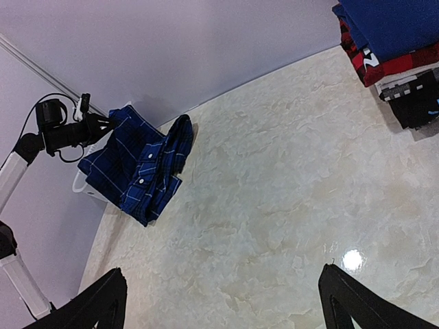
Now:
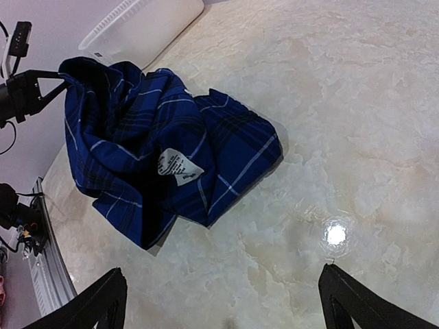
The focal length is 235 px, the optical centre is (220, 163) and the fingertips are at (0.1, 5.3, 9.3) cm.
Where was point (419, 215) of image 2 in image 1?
[307, 234]
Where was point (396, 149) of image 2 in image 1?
[286, 201]
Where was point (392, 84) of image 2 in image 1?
[278, 157]
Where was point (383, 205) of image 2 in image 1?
[284, 238]
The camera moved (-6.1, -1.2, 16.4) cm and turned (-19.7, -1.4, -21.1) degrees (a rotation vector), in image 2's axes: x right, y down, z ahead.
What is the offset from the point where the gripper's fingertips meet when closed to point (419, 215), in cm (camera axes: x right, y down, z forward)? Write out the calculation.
Match in image 1: (307, 234)
Lens distortion: too large to triangulate
Estimated depth ~ 13.7 cm
Right of the camera ~ 15.9 cm
Down from the camera ~ 4.2 cm
From the fingertips = (right, down, depth) - fingertips = (15.9, 4.2, 13.7) - (0.1, 5.3, 9.3) = (15.8, -1.1, 4.4) cm
If I closed now, would that point be between the fingertips? no
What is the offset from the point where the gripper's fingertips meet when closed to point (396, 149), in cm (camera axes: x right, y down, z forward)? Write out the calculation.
Match in image 1: (286, 201)
Lens distortion: too large to triangulate
Estimated depth ~ 17.1 cm
Right of the camera ~ 16.0 cm
Down from the camera ~ -1.3 cm
From the fingertips = (right, down, depth) - fingertips = (16.0, -1.3, 17.1) - (0.1, 5.3, 9.3) = (15.9, -6.6, 7.8) cm
If I closed now, would that point be between the fingertips? no
